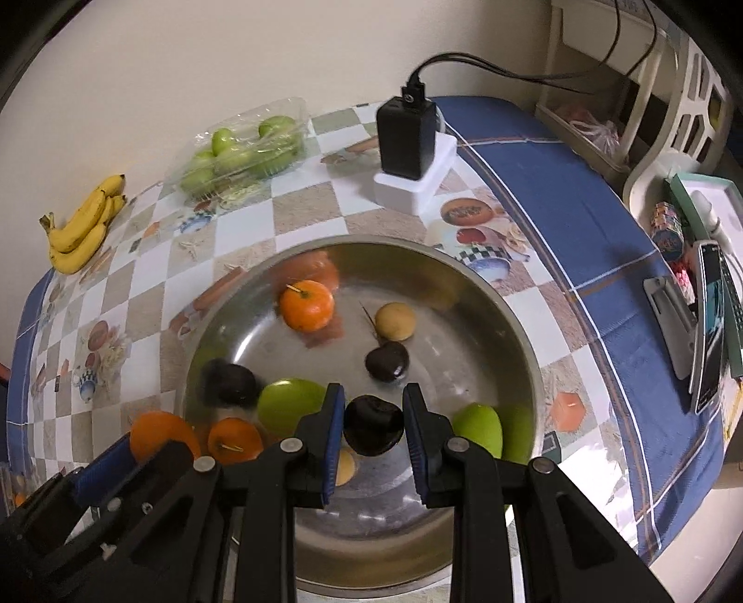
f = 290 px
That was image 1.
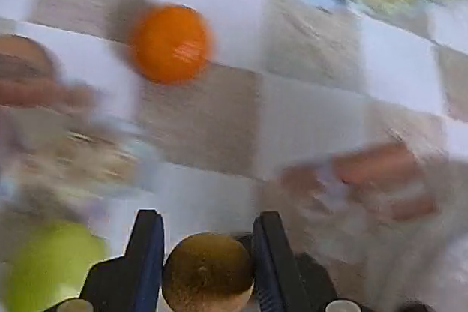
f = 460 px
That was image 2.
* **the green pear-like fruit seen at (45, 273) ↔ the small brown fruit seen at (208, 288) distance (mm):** 77
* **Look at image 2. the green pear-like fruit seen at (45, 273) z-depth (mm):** 157
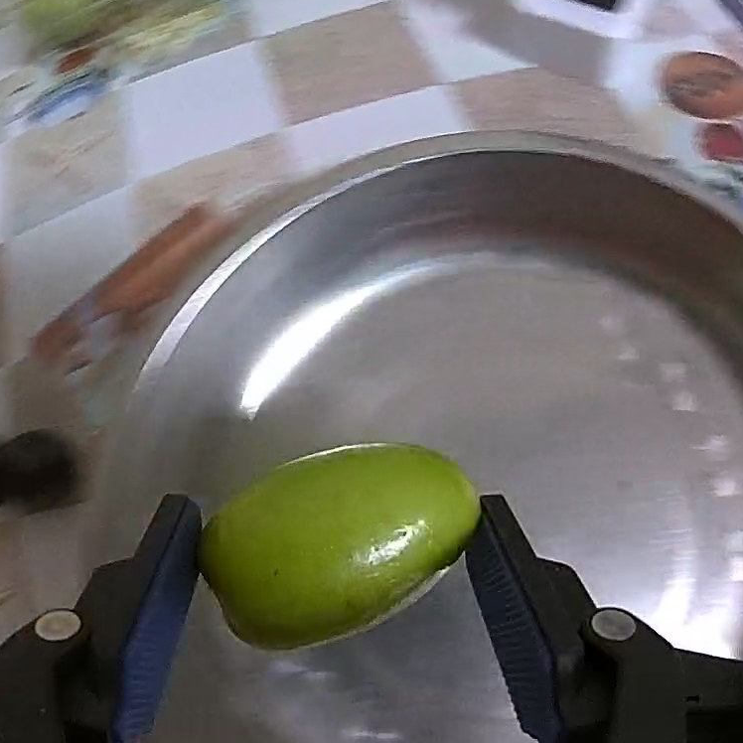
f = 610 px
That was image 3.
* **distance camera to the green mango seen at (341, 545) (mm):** 101
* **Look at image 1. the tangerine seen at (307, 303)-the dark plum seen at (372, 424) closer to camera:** dark plum
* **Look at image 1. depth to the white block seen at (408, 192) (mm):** 228
